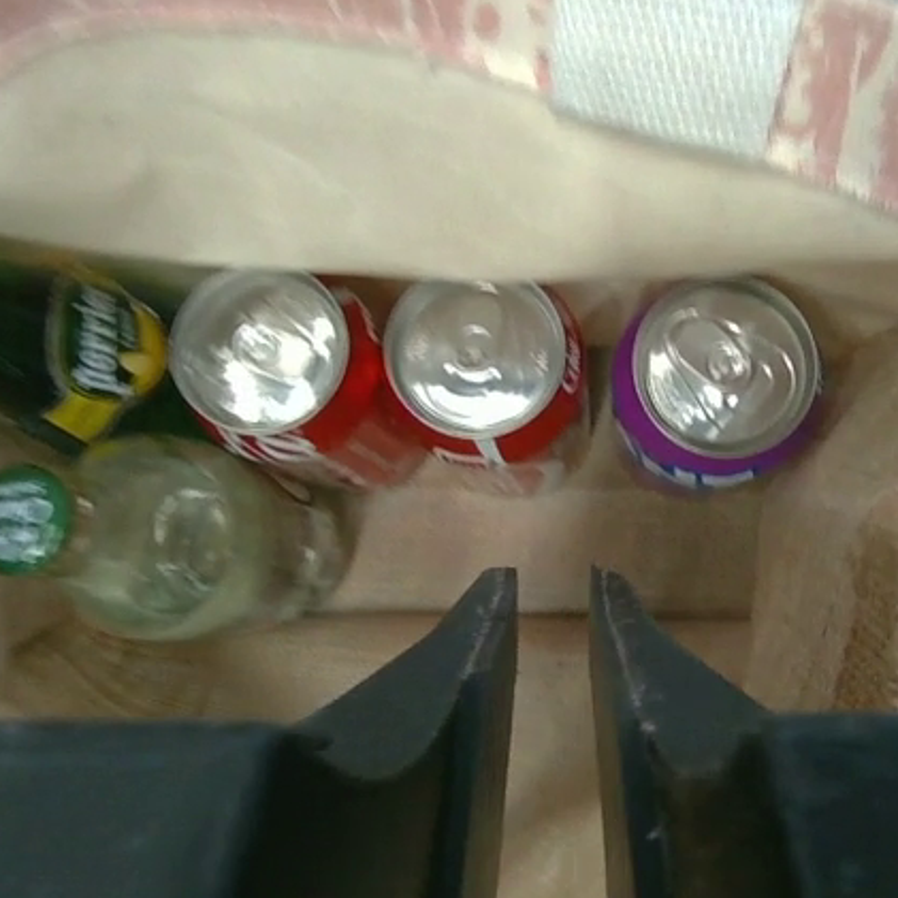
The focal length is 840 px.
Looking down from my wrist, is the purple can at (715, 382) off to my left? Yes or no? No.
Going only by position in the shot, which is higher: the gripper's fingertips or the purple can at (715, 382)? The purple can at (715, 382).
